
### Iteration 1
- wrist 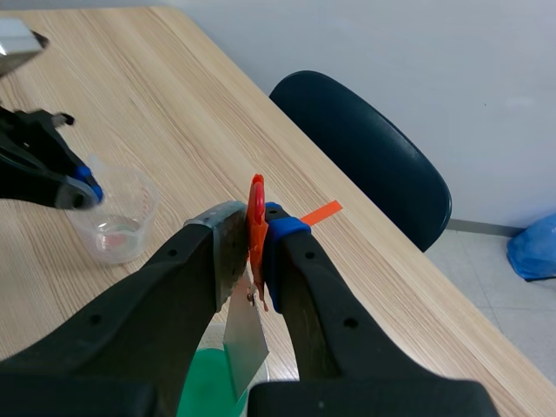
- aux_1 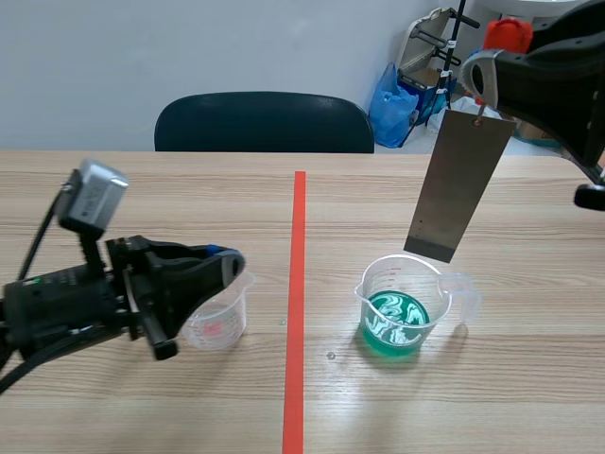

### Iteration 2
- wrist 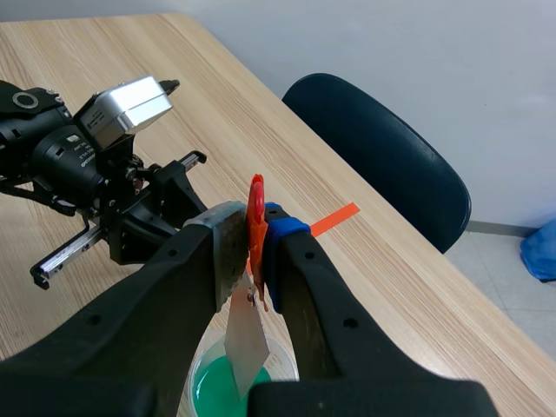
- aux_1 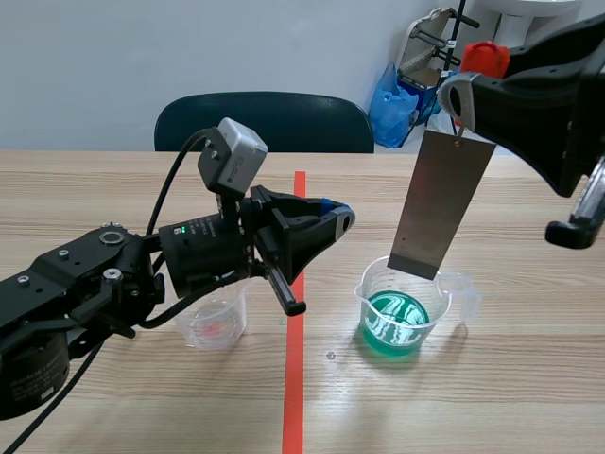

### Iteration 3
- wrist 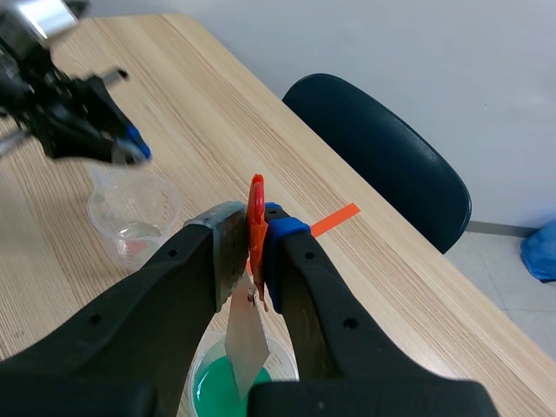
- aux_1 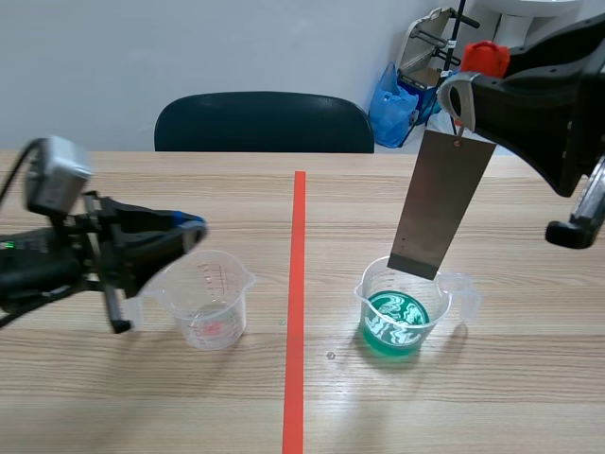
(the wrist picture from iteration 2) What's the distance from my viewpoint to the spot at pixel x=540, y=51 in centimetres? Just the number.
95.1
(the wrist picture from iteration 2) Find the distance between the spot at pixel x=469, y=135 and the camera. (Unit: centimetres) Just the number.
118.6
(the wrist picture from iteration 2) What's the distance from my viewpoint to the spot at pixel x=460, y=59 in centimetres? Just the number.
95.6
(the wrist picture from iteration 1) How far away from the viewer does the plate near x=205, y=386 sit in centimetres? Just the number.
33.4
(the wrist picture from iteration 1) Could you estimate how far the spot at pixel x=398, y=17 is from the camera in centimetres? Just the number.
86.4
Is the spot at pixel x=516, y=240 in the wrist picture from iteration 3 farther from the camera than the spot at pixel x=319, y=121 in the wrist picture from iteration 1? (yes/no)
yes
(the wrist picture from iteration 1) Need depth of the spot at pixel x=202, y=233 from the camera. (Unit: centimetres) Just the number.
9.4
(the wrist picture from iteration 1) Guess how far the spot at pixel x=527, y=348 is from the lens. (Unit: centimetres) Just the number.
141.5
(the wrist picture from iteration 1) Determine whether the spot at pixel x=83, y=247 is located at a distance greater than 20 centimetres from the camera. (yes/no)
yes
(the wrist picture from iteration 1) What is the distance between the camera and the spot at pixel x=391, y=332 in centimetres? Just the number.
45.3
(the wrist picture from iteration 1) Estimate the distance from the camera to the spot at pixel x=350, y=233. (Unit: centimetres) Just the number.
54.0
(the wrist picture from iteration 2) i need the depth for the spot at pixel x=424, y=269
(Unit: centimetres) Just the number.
52.0
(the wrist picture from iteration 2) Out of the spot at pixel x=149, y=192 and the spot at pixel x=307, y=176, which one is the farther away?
spot at pixel x=307, y=176
